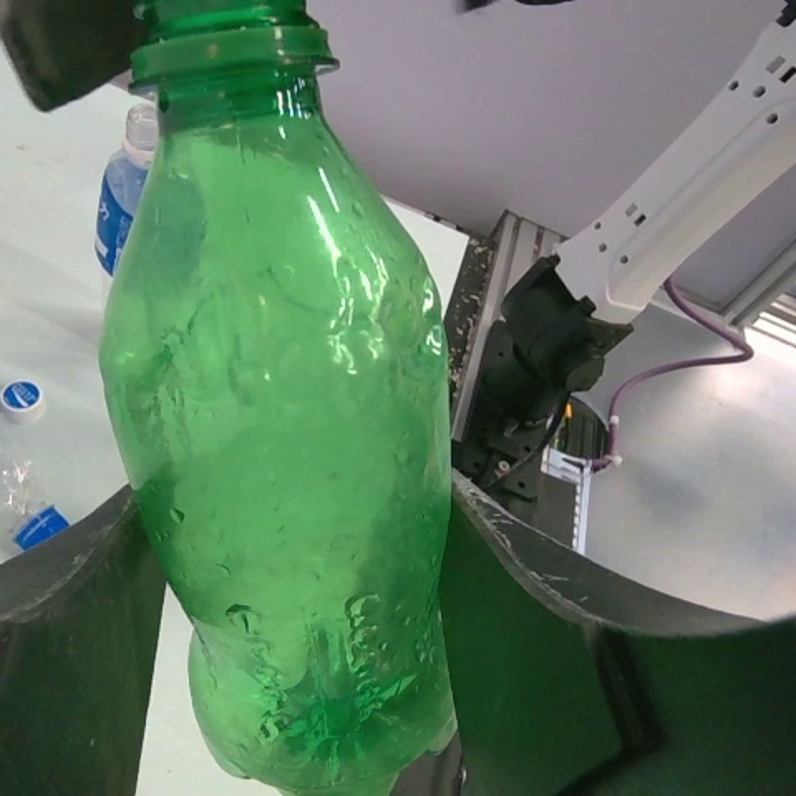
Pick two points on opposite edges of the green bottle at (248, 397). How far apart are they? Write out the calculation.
Real size ≈ 5.9 cm
Opposite edges: (107, 400), (447, 394)
Size in pixels = √((447 - 107)² + (400 - 394)²) = 340 px
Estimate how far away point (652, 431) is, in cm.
62.3
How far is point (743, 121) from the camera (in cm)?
37.1
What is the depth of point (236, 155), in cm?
9.5
